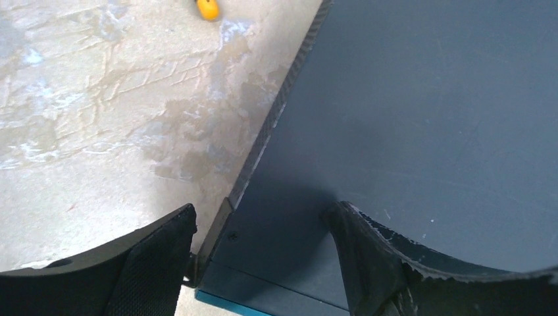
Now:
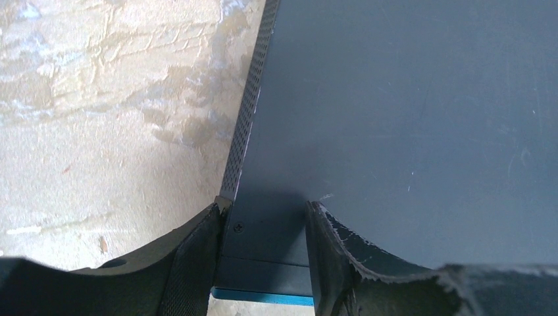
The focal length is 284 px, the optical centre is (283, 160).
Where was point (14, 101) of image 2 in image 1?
[22, 145]
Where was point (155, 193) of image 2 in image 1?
hidden
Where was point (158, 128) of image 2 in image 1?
[157, 164]
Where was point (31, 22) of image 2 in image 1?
[36, 67]
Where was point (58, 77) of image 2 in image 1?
[61, 119]
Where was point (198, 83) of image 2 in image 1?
[196, 116]
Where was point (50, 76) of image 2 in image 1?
[54, 118]
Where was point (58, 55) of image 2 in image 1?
[61, 98]
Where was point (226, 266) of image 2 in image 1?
moved
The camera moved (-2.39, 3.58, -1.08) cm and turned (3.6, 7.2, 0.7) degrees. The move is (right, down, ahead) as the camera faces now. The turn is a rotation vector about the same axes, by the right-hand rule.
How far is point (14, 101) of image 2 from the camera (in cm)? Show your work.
In image 1: (22, 145)
Lens distortion: small
With the camera's turn undone = (22, 145) rotated by (-3.6, -7.2, -0.7) degrees = (-53, 166)
Parallax in x = -53 - 14 = -67 px
Pixels from centre = -53 - 283 = -336 px
Depth = (focal length * move right - pixels from centre * move ahead) / parallax = (284 * (-2.39) - (-336) * (-1.08)) / (-67) = (-678.76 - 362.88) / (-67) = -1041.64 / (-67) = 15.5 cm
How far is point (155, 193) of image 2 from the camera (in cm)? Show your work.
In image 1: hidden, so can't triangulate
Depth ≈ 17.9 cm
